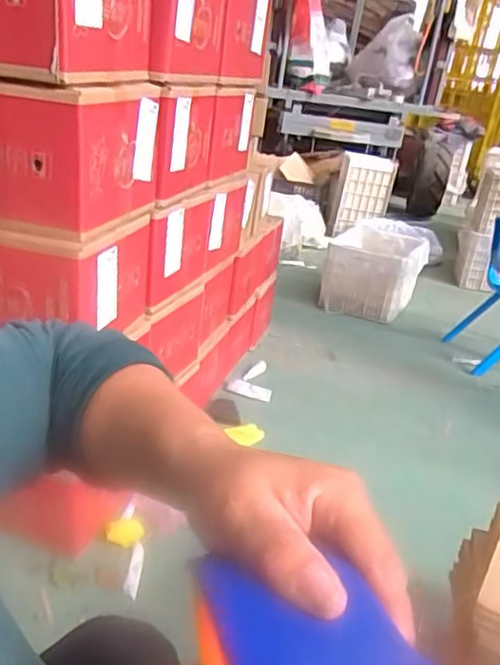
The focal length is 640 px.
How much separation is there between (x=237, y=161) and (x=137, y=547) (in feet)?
3.282

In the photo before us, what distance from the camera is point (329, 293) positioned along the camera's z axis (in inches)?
113.73

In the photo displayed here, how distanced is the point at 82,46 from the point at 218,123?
57.6 cm

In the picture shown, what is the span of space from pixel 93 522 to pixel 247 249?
1.000m

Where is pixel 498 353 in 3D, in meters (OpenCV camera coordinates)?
(0.890, 0.090, 2.386)

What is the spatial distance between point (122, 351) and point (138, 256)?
0.842 metres

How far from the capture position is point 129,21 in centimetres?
107.3

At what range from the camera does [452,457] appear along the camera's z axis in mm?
2074

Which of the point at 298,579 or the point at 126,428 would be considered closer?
the point at 298,579

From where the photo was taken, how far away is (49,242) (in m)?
1.012

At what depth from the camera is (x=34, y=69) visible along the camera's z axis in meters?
0.930

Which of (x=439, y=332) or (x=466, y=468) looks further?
(x=439, y=332)

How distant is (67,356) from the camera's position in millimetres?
407

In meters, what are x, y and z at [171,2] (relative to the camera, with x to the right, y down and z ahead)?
(-0.140, -0.563, 1.175)

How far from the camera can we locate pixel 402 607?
220 millimetres

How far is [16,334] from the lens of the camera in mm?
408

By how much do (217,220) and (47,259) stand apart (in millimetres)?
643

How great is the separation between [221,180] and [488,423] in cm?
119.1

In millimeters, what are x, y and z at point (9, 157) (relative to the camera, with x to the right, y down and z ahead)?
(-373, -266, 1000)

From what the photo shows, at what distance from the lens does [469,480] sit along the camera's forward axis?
2015mm

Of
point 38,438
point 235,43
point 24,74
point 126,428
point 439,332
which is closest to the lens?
point 126,428

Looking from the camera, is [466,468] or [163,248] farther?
[466,468]

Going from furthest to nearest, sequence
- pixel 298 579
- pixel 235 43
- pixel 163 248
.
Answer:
1. pixel 235 43
2. pixel 163 248
3. pixel 298 579
